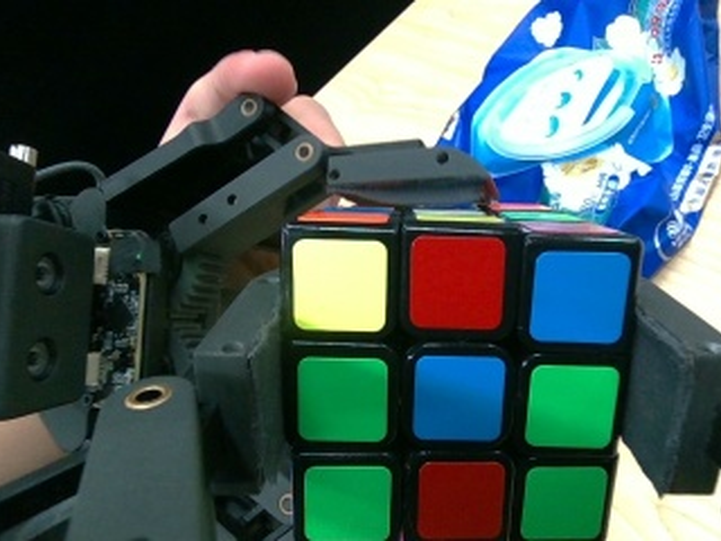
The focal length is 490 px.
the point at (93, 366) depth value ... 0.132 m
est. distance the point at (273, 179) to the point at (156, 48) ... 0.932 m
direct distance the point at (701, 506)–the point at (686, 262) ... 0.105 m
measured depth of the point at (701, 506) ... 0.164 m
